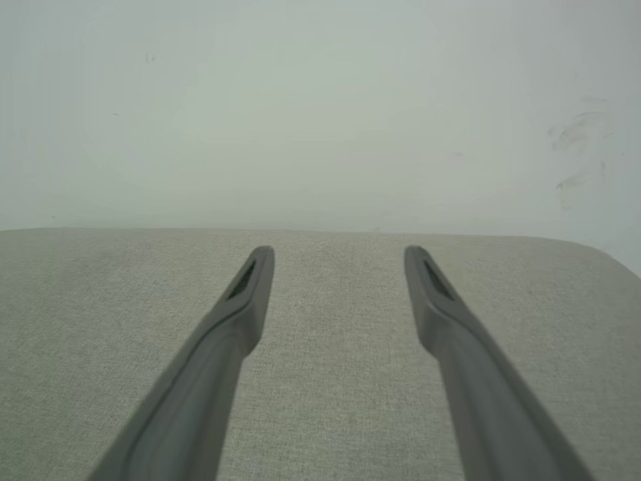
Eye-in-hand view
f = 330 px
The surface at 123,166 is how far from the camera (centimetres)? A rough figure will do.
69 cm, roughly.

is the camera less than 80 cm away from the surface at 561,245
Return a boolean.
true

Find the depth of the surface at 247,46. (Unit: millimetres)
Roughly 545 mm.

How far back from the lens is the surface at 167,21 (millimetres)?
The camera is 543 mm from the surface at 167,21.

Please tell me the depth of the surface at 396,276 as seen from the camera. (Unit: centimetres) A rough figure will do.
It's about 38 cm away.

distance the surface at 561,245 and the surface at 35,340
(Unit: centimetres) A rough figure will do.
About 66 cm.

